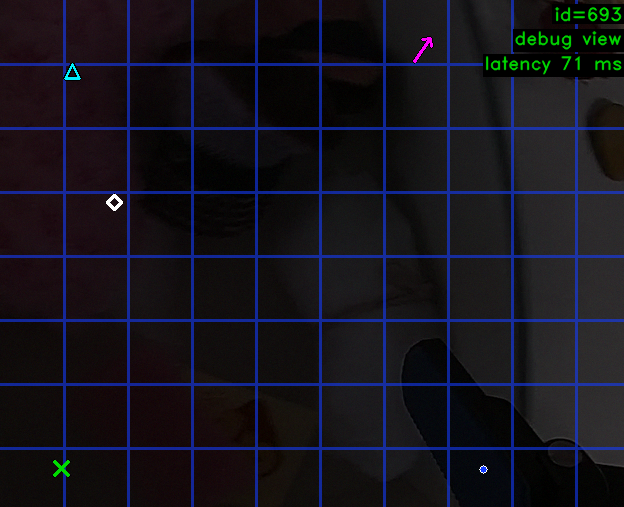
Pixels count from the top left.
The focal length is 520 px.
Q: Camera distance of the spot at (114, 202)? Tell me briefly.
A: About 0.17 meters.
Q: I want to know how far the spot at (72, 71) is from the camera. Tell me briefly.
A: About 0.15 meters from the camera.
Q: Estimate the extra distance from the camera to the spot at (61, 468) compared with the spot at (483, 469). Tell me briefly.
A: Roughly 0.12 meters.
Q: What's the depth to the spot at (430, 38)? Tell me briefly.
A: Its depth is about 0.19 meters.
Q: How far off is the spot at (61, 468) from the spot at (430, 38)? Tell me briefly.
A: Around 0.24 meters.
